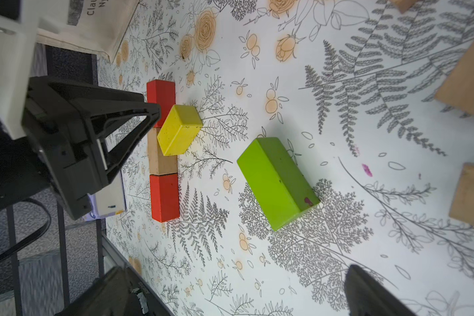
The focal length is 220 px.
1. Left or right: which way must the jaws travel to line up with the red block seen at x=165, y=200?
Left
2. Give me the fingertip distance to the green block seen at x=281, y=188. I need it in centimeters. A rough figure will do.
8 cm
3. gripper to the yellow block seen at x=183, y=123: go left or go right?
Left
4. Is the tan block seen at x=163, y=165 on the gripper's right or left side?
Left
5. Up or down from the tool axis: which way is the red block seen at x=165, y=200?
Down
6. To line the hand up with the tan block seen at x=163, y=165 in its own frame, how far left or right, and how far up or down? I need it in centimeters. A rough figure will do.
10 cm to the left; 7 cm down
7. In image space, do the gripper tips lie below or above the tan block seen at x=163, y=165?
Below
